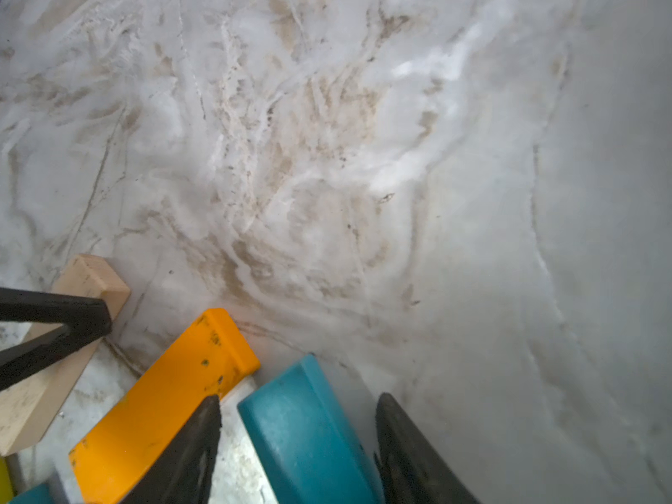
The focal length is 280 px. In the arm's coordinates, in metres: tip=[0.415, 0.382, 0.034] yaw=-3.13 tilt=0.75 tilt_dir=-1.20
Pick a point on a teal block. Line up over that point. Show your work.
Teal block: pixel (302, 436)
Where the gripper would land: (300, 411)
Offset right in the picture ≈ 0.002 m
Offset up in the picture ≈ -0.006 m
Picture right, in the arm's axes = (cos(yaw), sin(yaw)) = (cos(-3.13), sin(-3.13)) = (-1.000, -0.012)
Picture up, in the arm's axes = (-sin(yaw), cos(yaw)) = (0.012, -1.000)
Move = offset right × picture right + offset up × picture up = 0.002 × (-1.000, -0.012) + (-0.006) × (0.012, -1.000) = (-0.002, 0.006) m
Goal = tip + move = (0.415, 0.382) + (-0.002, 0.006) = (0.413, 0.388) m
Distance to move = √((-0.002)² + 0.006²) = 0.006 m
Lined up before moving (within 0.02 m)? 0.006 < 0.02, so yes
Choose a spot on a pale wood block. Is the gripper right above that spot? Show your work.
Pale wood block: pixel (45, 393)
Where the gripper would land: (300, 411)
Offset right in the picture ≈ -0.120 m
Offset up in the picture ≈ -0.004 m
Picture right, in the arm's axes = (cos(yaw), sin(yaw)) = (cos(-3.13), sin(-3.13)) = (-1.000, -0.012)
Picture up, in the arm's axes = (-sin(yaw), cos(yaw)) = (0.012, -1.000)
Move = offset right × picture right + offset up × picture up = -0.120 × (-1.000, -0.012) + (-0.004) × (0.012, -1.000) = (0.120, 0.005) m
Goal = tip + move = (0.415, 0.382) + (0.120, 0.005) = (0.535, 0.387) m
Distance to move = √(0.120² + 0.005²) = 0.120 m
Lined up (within 0.02 m)? 0.120 ≥ 0.02, so no
